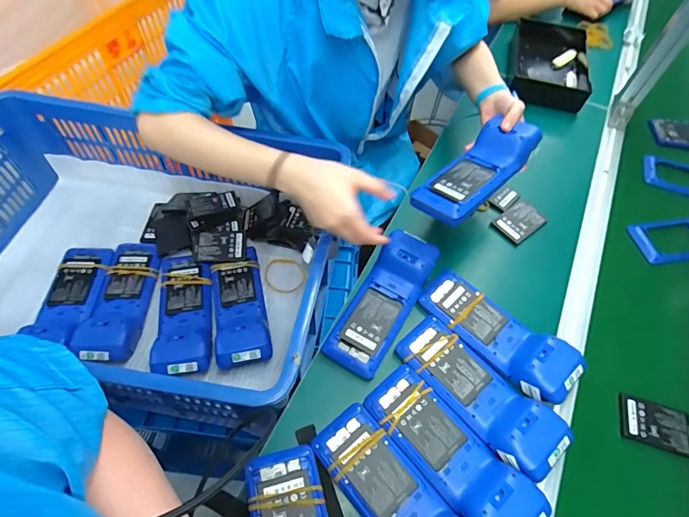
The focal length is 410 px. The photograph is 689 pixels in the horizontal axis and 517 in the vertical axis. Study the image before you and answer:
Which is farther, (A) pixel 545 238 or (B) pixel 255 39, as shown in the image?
(A) pixel 545 238

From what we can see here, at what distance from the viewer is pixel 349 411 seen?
0.52 meters

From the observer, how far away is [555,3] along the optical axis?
3.462 ft

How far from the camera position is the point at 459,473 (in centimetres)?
47.5

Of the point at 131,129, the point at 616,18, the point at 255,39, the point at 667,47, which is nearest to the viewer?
the point at 255,39

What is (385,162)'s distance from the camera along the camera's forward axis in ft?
2.94

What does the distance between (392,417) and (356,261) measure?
1.116 feet

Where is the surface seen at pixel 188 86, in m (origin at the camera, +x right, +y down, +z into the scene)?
(-0.190, -0.211, 0.503)

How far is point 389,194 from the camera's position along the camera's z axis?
1.651 feet

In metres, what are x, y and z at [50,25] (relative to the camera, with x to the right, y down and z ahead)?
(-0.822, -0.651, 1.150)

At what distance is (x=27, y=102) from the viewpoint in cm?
65.3

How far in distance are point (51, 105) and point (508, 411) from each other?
32.04 inches

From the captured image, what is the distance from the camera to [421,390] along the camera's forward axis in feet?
1.74

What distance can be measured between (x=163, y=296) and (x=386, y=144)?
0.56m

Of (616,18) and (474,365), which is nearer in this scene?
(474,365)

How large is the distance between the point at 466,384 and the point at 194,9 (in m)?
0.57

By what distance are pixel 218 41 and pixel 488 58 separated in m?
0.50

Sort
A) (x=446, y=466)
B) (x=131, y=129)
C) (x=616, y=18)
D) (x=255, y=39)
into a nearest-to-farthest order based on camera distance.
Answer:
(x=446, y=466), (x=255, y=39), (x=131, y=129), (x=616, y=18)

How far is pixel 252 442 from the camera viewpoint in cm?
58.3

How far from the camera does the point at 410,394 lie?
1.725 ft

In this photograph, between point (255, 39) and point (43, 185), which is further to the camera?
point (43, 185)

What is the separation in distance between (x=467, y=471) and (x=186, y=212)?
0.59m

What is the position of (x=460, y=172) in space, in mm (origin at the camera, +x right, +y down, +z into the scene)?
(167, -124, 593)
